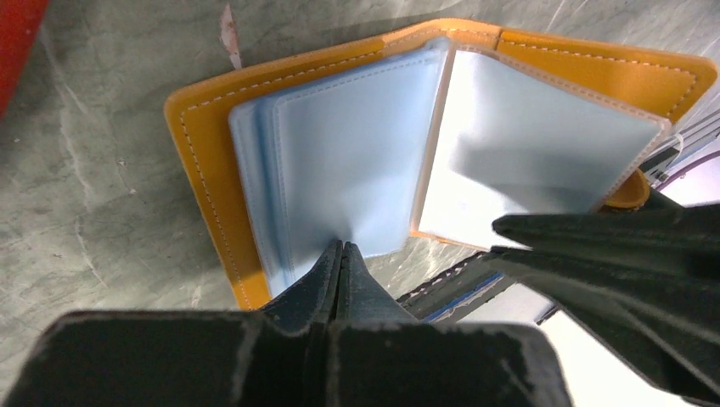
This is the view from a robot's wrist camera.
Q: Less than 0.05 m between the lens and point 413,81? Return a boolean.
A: false
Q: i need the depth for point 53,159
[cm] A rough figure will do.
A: 8 cm
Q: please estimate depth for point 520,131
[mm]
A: 118 mm
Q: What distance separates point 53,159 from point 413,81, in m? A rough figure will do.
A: 0.09 m
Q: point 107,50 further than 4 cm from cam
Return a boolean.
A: true
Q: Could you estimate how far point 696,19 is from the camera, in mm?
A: 221 mm
